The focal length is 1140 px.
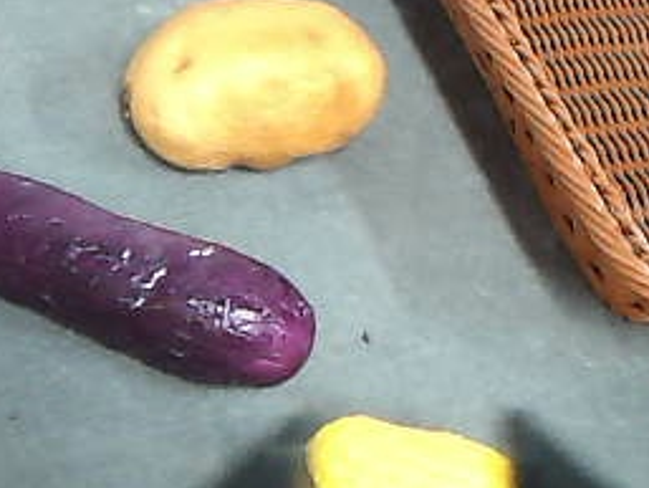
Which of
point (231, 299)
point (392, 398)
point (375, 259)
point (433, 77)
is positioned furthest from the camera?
point (433, 77)

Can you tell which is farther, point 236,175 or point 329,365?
point 236,175

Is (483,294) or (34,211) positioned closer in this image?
(34,211)

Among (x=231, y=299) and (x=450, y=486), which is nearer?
(x=450, y=486)

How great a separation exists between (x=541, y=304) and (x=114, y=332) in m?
0.162

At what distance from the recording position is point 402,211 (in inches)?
17.47

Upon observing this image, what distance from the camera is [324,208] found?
0.435 meters

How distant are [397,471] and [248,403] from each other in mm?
67

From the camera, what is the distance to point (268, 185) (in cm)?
43.6

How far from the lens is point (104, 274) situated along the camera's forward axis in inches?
13.90

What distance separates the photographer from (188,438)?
368 millimetres

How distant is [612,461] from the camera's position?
39.4cm

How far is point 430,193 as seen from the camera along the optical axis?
0.452 meters

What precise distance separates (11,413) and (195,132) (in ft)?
0.369

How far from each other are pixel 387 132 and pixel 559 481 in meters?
0.364

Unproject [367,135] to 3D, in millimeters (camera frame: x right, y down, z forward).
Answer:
(17, -44, 463)

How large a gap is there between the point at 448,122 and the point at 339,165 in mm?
58

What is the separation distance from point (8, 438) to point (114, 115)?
138 millimetres

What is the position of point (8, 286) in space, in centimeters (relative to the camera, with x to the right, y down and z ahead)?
(-9.8, 1.3, 36.6)

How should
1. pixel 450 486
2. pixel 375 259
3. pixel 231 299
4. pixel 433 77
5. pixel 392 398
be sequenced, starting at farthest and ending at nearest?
pixel 433 77 > pixel 375 259 > pixel 392 398 > pixel 231 299 > pixel 450 486

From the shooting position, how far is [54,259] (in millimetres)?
355

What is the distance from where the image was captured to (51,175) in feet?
1.371

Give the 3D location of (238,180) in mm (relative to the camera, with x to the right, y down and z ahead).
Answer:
(-32, -24, 435)
